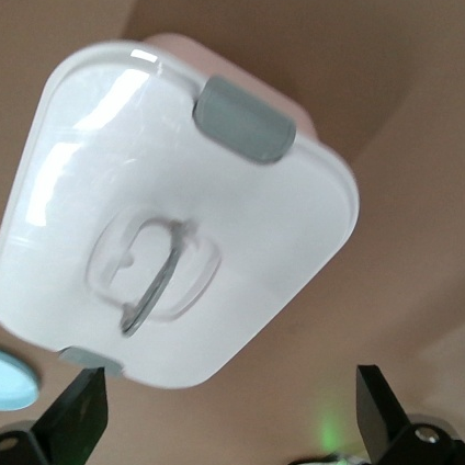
To blur out the part of the box @ column 103, row 174 for privacy, which half of the image can stay sharp, left or right? Return JSON.
=> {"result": "right"}
After exchanging the two side halves of this picture, would the left half contain the part of the box @ column 103, row 174? Return JSON.
=> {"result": "no"}
